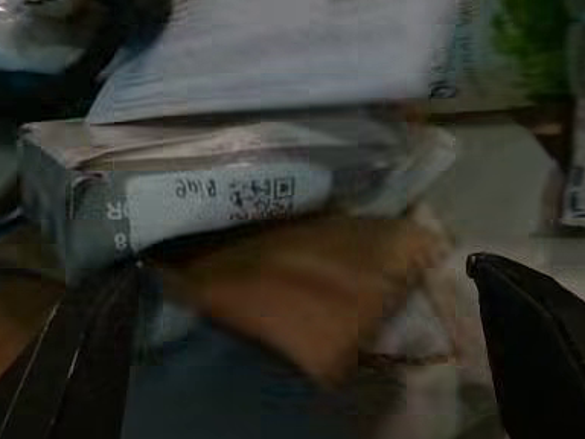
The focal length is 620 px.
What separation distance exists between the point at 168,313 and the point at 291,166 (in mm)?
35

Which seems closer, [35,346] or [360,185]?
[35,346]

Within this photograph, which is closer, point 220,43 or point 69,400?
point 69,400

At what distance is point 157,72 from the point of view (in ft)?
0.468

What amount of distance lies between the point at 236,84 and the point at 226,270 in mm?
41

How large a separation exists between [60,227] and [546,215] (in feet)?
0.373

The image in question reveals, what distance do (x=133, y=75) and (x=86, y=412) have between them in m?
0.092

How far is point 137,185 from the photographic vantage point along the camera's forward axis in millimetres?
102

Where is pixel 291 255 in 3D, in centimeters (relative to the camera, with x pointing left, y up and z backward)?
(0.0, -0.6, -10.9)

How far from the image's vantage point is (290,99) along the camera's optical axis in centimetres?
11.8

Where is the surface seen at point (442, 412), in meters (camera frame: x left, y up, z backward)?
(-0.030, -0.039, -0.128)

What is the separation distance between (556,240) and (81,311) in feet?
0.373

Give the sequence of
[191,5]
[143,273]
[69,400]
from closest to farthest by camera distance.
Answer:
[69,400]
[143,273]
[191,5]

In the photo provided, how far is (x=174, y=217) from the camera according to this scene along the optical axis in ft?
0.342

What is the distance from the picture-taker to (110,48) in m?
0.162

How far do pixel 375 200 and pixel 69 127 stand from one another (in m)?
0.068

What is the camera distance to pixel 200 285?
106 mm

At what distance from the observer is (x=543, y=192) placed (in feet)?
0.517

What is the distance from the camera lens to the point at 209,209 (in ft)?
0.347

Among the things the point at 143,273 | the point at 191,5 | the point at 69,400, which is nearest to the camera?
the point at 69,400

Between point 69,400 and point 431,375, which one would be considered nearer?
point 69,400

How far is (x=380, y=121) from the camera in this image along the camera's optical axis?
0.120 m

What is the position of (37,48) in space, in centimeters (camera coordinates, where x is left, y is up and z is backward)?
(6.9, 4.7, -16.2)
